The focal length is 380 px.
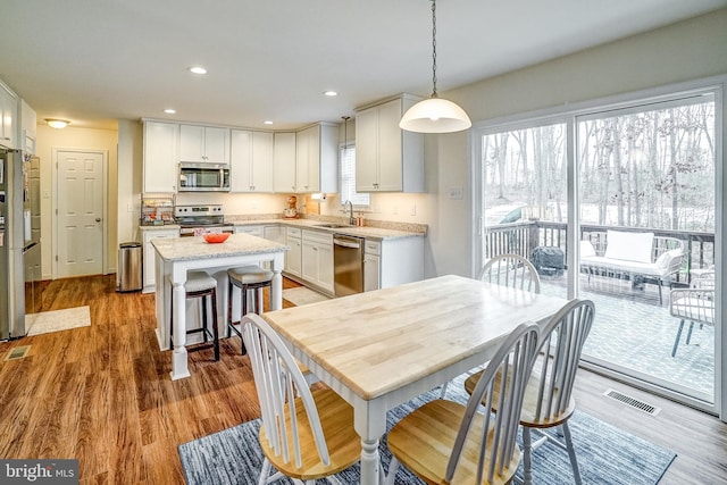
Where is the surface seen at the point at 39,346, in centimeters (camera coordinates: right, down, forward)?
(-291, 94, 343)

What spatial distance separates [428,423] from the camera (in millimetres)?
1535

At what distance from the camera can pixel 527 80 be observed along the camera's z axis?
3316mm

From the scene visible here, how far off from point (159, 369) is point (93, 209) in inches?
182

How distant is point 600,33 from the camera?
8.63ft

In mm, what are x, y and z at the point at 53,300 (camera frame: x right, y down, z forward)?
(-3981, 745, 4926)

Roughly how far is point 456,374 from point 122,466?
1763 mm

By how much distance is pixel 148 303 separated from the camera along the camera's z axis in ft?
15.9

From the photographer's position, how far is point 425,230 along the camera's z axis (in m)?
4.39

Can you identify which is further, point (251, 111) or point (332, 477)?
point (251, 111)

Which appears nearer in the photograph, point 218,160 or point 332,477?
point 332,477

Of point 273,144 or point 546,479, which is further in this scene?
point 273,144

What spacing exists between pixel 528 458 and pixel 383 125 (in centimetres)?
361

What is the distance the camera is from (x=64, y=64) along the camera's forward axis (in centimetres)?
326

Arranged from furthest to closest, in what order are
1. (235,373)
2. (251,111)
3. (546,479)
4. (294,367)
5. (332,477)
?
1. (251,111)
2. (235,373)
3. (546,479)
4. (332,477)
5. (294,367)

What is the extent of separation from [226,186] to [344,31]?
12.9 feet

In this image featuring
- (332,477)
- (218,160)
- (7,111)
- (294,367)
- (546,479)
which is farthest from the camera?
(218,160)

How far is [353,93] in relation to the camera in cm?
415

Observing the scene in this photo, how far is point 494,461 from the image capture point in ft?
3.95

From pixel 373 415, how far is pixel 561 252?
2673 millimetres

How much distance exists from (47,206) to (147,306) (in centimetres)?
292

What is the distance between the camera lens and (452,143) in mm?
3984

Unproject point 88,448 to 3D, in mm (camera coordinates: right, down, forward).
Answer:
(-1488, 1110, 2068)
